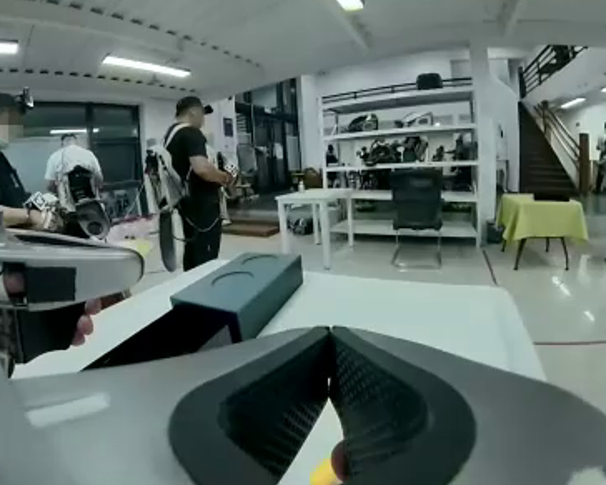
- Which one's nearer, point (466,24) or point (393,310)? Answer in JSON.
- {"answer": "point (393,310)"}
- Next, the distance between point (466,24) and point (422,337). (Unit: metres) Answer in JSON.
- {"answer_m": 3.96}
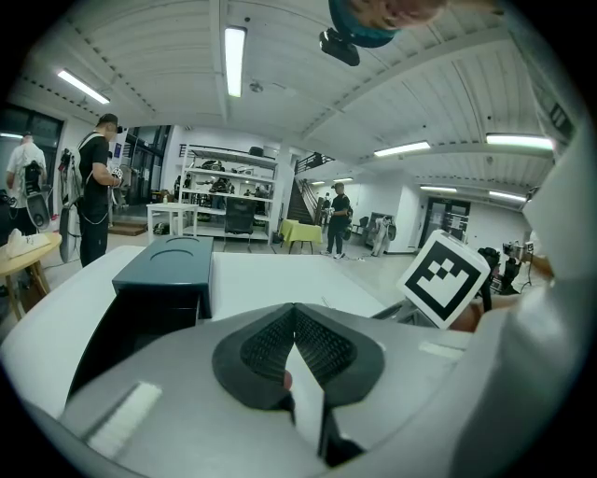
- Which one's nearer, point (340,119) or point (349,175)? Answer in JSON.
- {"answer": "point (340,119)"}
- Next, the distance between point (220,229) and point (367,273). (Unit: metres) Answer in JSON.
- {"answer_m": 3.37}
